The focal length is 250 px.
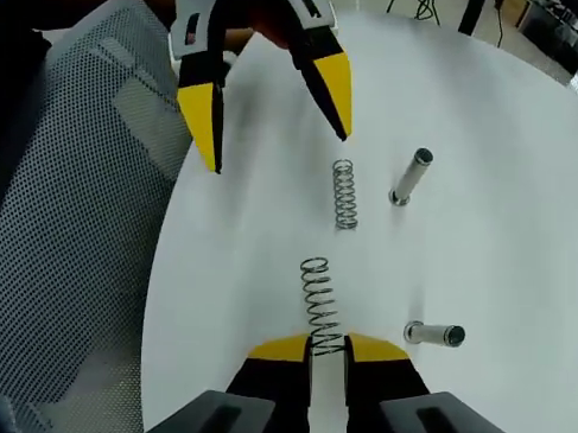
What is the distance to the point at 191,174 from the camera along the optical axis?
0.732 feet

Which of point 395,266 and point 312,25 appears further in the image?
point 395,266

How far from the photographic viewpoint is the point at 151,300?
0.18 m

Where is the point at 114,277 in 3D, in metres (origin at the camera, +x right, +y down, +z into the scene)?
(-0.165, 0.053, 0.189)

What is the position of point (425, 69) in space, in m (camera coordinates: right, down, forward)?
(0.176, -0.203, 0.261)

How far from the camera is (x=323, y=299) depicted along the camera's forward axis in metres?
0.16

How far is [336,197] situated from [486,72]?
14.16 inches

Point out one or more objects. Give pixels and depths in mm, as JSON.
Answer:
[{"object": "pins", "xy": [410, 178], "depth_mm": 152}, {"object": "spring", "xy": [319, 298], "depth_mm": 164}]

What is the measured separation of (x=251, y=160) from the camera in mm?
218

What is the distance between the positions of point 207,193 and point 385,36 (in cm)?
35.4

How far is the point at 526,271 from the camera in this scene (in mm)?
147

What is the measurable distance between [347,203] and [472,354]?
0.515 feet

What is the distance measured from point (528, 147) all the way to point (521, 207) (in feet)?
0.36

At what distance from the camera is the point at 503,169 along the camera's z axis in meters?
0.19

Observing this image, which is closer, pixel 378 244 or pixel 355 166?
pixel 378 244

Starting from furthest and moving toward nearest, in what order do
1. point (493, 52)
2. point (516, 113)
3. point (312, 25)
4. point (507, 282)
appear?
point (493, 52) → point (516, 113) → point (507, 282) → point (312, 25)

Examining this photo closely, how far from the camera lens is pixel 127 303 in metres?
0.20

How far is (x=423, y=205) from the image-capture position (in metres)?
0.18
